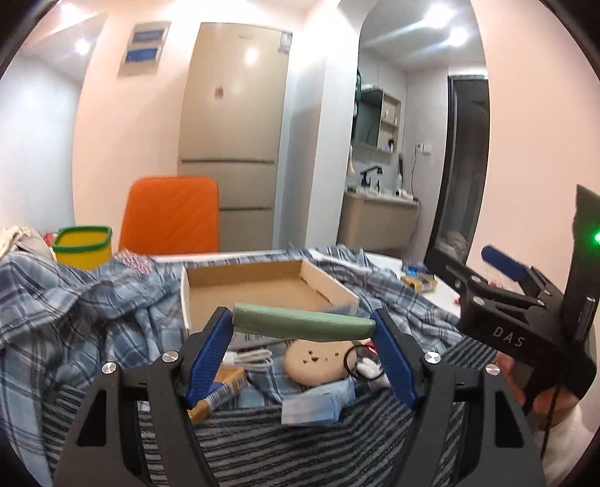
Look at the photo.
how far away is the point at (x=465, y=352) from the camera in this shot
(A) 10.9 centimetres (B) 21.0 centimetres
B
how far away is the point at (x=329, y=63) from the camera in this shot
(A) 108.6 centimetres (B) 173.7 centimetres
A
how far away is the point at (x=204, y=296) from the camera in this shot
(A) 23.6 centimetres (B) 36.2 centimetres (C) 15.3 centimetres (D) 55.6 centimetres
B
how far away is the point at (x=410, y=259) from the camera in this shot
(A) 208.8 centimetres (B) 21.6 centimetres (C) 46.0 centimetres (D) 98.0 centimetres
A
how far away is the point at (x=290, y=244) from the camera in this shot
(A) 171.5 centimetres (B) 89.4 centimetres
A
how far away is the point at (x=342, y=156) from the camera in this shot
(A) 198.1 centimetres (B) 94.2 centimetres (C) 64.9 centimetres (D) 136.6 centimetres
D
